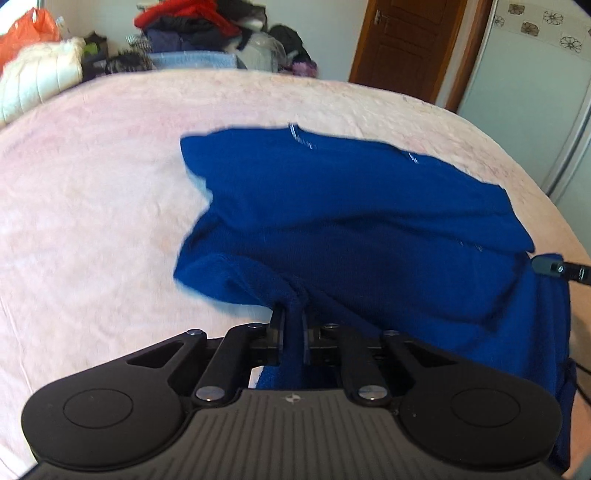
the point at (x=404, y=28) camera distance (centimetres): 169.8
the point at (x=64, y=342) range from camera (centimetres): 12.7
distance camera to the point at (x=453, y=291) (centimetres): 20.0
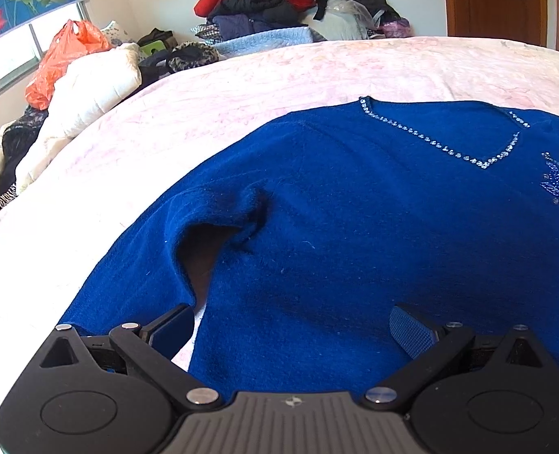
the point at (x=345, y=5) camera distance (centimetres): 144.8
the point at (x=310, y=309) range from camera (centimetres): 16.5
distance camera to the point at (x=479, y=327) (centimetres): 12.9
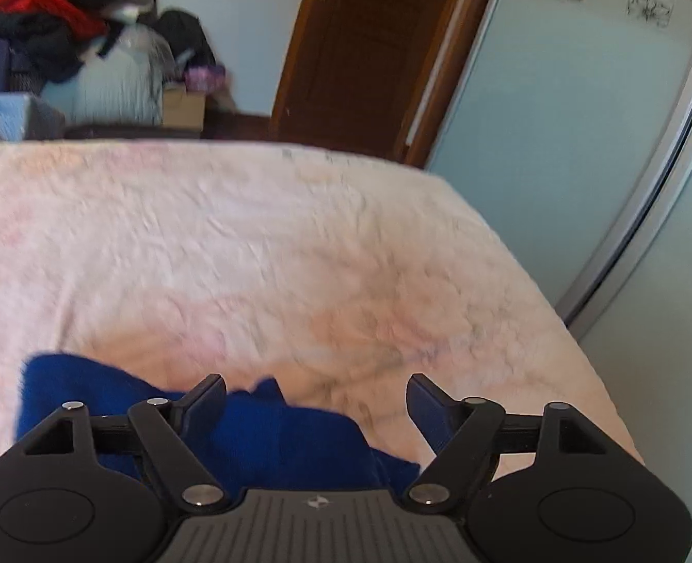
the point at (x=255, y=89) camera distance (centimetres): 203.9
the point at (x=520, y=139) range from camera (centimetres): 91.2
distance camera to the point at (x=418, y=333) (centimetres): 35.4
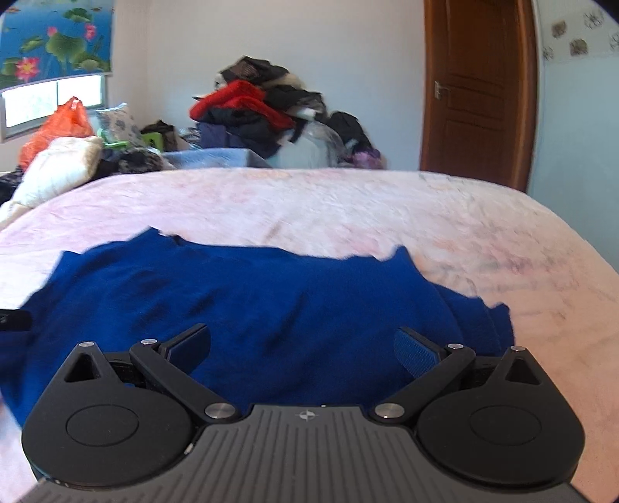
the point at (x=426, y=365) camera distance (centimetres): 9.6
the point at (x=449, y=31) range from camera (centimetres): 151.5
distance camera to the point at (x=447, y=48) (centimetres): 160.1
